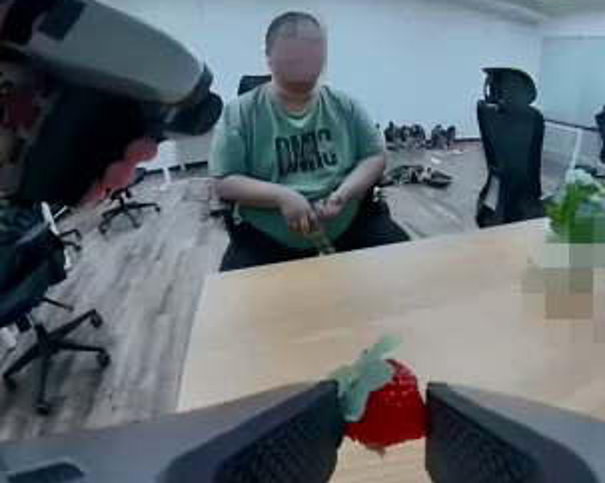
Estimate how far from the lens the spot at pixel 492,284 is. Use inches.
16.4
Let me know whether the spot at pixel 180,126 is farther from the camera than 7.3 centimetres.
Yes
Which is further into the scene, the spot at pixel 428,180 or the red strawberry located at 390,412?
spot at pixel 428,180
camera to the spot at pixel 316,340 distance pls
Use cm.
38.6
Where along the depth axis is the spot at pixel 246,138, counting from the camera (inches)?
38.2
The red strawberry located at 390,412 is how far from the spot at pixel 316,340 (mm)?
289
